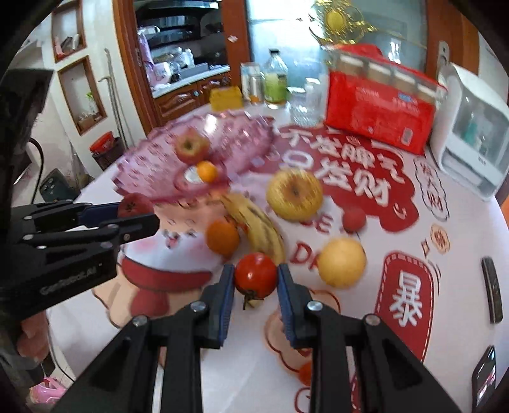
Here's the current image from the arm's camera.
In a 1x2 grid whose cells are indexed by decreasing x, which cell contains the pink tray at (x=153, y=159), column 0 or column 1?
column 1
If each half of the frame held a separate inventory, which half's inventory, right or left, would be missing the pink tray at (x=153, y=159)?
right
